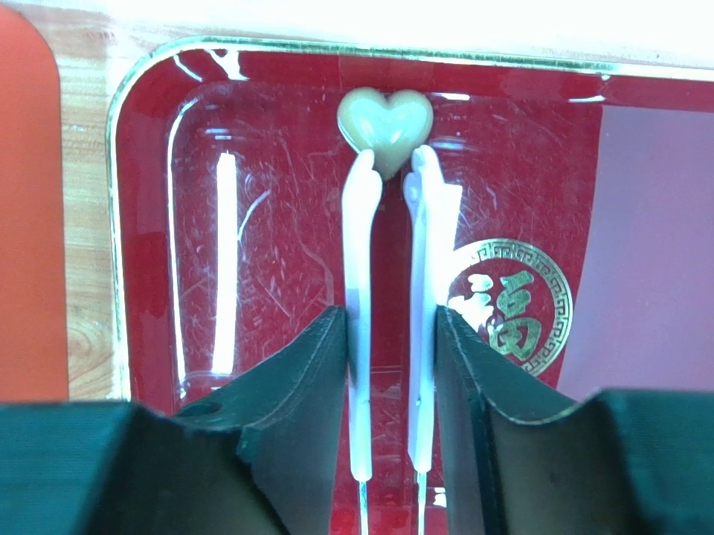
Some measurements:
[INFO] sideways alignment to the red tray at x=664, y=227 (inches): right by 3.8
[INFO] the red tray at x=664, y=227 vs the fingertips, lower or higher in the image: higher
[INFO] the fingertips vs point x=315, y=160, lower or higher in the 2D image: lower
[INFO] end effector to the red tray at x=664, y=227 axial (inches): 1.4
